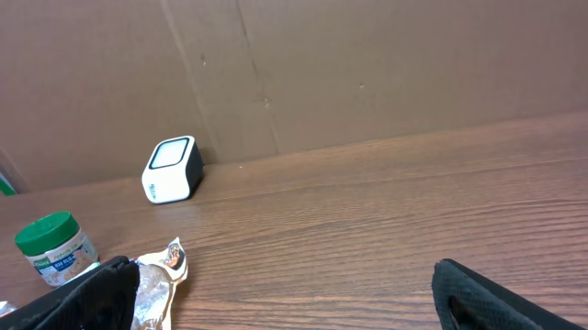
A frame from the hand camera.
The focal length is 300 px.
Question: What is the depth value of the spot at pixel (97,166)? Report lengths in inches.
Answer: 30.0 in

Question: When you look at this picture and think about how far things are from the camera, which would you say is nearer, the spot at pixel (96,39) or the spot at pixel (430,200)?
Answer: the spot at pixel (430,200)

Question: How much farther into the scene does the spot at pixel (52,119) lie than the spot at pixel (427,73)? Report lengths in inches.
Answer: 7.4 in

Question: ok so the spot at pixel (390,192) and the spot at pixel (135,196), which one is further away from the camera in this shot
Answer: the spot at pixel (135,196)

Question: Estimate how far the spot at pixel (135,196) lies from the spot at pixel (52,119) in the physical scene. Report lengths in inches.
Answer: 12.8 in

